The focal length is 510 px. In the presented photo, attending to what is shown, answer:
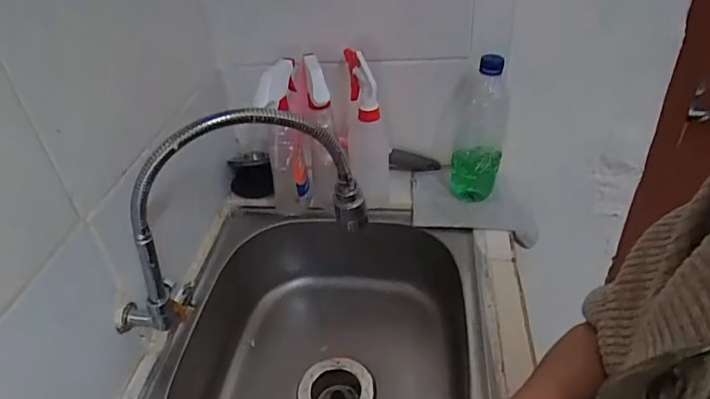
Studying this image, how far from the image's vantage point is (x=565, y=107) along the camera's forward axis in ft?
2.466

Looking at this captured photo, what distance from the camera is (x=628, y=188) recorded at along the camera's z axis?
0.892 meters

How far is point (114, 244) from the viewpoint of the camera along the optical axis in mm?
535

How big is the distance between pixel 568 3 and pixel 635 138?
0.310m

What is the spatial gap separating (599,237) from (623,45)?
37.0 centimetres

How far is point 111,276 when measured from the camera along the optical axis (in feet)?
1.831

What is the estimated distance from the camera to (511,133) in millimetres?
743

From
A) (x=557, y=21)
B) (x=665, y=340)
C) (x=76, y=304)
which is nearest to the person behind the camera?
(x=665, y=340)

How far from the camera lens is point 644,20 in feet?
2.340

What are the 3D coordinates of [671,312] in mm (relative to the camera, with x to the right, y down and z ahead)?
(174, 62, 278)

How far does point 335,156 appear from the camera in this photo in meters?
0.551

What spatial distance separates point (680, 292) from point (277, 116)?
36.0cm

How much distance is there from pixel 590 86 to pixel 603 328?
49.1 centimetres

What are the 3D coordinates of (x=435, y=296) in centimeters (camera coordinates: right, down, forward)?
(12.6, 15.1, 78.8)

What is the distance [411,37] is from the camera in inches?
28.06

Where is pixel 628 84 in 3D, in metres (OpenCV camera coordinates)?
(0.417, -0.175, 0.770)

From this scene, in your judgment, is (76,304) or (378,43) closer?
(76,304)

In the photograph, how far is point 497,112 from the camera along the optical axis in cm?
71.0

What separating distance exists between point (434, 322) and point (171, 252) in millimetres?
444

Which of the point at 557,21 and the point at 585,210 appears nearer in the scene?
the point at 557,21

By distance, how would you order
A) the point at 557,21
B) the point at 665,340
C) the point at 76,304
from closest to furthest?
the point at 665,340 → the point at 76,304 → the point at 557,21

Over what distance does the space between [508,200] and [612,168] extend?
0.200m
